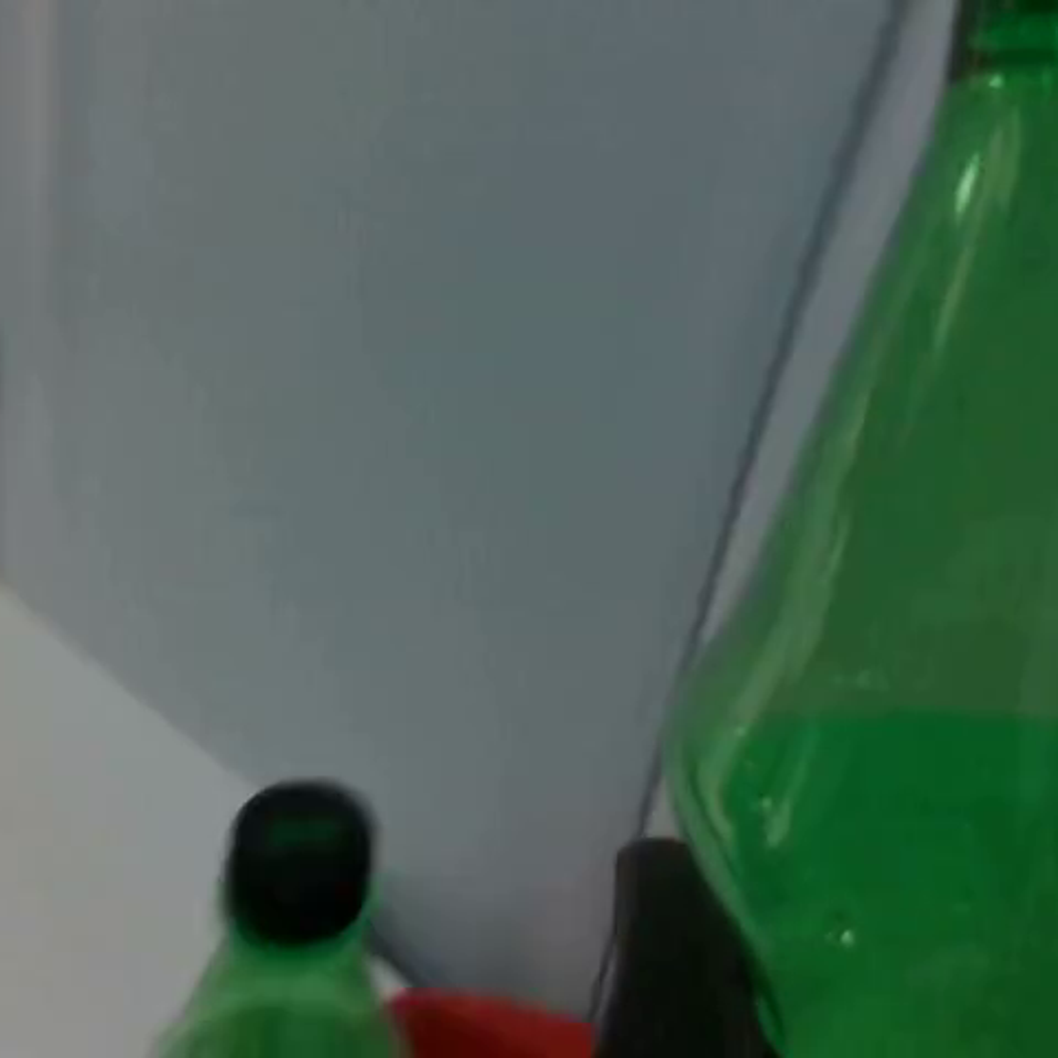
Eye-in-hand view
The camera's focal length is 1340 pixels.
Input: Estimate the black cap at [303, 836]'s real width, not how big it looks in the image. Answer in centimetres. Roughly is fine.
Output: 3cm
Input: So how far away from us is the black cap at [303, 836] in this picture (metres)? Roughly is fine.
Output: 0.26m
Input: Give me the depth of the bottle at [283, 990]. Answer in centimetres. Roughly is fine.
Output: 27cm
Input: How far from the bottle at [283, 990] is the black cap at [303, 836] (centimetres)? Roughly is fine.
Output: 3cm
